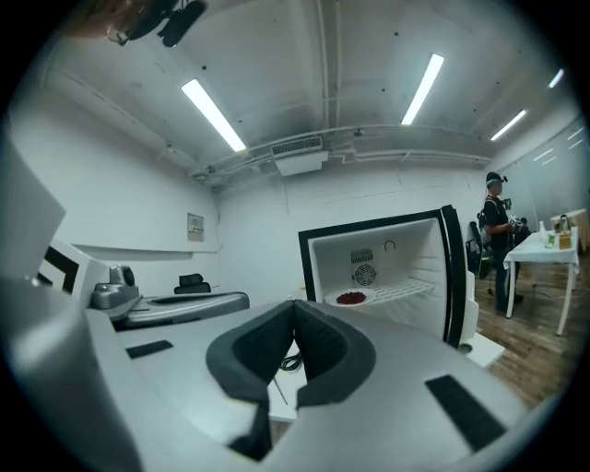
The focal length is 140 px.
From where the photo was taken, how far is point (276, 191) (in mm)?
2919

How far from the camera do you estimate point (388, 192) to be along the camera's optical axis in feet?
8.164

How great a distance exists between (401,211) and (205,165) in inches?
149.06

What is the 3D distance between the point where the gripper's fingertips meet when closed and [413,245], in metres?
0.498

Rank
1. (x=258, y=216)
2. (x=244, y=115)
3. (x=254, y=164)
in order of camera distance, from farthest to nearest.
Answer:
(x=258, y=216) > (x=254, y=164) > (x=244, y=115)

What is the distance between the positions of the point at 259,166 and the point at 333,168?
1.610 meters

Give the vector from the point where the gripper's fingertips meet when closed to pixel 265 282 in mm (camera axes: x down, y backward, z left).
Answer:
(935, -2602, 591)

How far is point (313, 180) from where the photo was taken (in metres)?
2.812

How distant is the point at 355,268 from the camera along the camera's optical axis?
0.490 metres

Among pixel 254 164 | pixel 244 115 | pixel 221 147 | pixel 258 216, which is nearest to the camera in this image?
pixel 244 115

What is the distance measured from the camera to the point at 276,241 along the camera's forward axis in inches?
109.55

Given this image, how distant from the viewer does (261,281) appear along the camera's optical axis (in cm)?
272.8

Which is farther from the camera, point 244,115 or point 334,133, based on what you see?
point 334,133

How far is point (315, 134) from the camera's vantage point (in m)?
2.019

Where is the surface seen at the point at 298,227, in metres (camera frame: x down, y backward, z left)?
(-0.135, -2.749, -0.056)

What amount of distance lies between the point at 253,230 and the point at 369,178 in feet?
8.791

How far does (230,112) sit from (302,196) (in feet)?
6.522

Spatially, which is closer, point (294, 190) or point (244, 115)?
point (244, 115)

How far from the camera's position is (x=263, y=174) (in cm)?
293.6

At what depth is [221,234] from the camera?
3017 mm

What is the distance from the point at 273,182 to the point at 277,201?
460 mm

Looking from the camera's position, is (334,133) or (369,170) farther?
(369,170)

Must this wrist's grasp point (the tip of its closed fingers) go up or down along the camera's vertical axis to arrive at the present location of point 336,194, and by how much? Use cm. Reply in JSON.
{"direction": "up", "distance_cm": 84.3}

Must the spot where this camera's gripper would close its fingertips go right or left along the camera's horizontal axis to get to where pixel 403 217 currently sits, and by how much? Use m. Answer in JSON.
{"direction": "right", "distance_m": 0.279}

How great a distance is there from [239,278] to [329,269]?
279.7 cm

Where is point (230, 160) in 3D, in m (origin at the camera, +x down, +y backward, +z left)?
(-1.462, -2.446, 1.286)

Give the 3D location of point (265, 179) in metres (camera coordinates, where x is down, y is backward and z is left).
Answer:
(-1.242, -2.993, 0.687)
